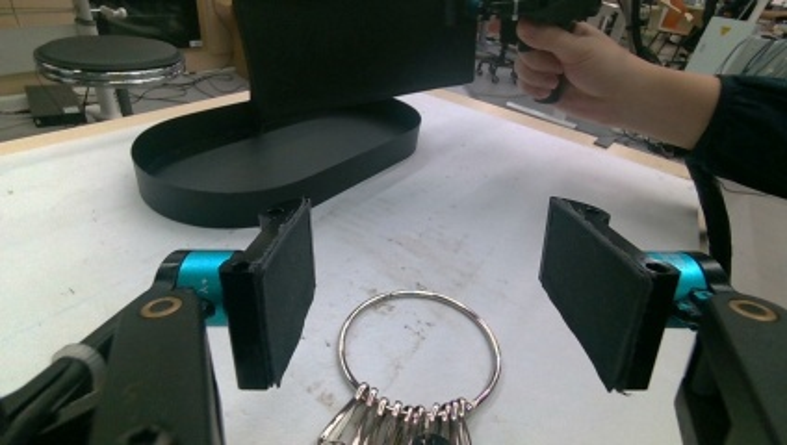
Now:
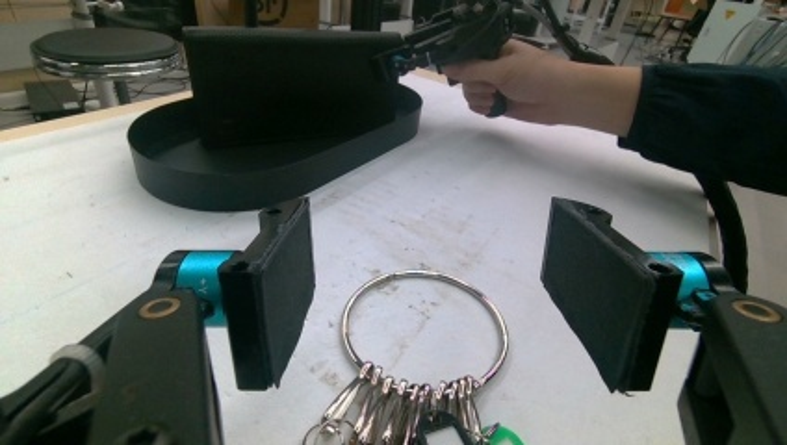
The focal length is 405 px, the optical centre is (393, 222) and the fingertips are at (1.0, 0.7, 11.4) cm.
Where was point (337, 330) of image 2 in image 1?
[334, 350]
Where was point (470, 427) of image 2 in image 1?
out of view
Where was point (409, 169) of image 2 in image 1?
[407, 187]
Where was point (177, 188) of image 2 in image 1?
[178, 203]
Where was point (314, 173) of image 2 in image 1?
[314, 189]
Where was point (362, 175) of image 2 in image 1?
[361, 192]
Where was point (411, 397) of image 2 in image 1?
[405, 419]
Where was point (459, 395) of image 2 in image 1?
[452, 418]
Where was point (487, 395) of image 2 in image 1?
[479, 418]
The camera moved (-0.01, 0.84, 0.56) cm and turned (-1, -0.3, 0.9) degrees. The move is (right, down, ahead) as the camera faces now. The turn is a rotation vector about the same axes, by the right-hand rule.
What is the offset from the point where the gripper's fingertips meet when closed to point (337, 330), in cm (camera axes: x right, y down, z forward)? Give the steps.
Same point in image 1: (334, 350)
Lens distortion: small
Corrected for the turn = (334, 350) rotated by (1, 0.3, -0.9) degrees = (338, 343)
Shift in y = 343 - 330 = 13 px
Pixels from centre = 343 - 222 = 121 px
Depth = (focal length * move down - pixels from centre * move ahead) / shift = (405 * 0.84 - 121 * 0.56) / 13 = (340.2 - 67.76) / 13 = 272.44 / 13 = 21.0 cm
Right of the camera = (x - centre x) * depth / focal length = (337 - 393) * 21.0 / 405 = -2.9 cm
Down from the camera = (y - centre y) * depth / focal length = (330 - 222) * 21.0 / 405 = 5.6 cm
Offset = (right, down, depth) - fingertips = (-2.9, 5.6, 21.0) - (1.0, 0.7, 11.4) = (-3.9, 4.9, 9.6) cm
Between the fingers? no
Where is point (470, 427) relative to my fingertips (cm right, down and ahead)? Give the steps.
Same point in image 1: out of view, so can't triangulate
Depth ≈ 16.5 cm
Right of the camera = (x - centre x) * depth / focal length = (470 - 393) * 16.5 / 405 = 3.1 cm
Down from the camera = (y - centre y) * depth / focal length = (427 - 222) * 16.5 / 405 = 8.4 cm
Offset = (right, down, depth) - fingertips = (3.1, 8.4, 16.5) - (1.0, 0.7, 11.4) = (2.1, 7.7, 5.1) cm
Between the fingers? no
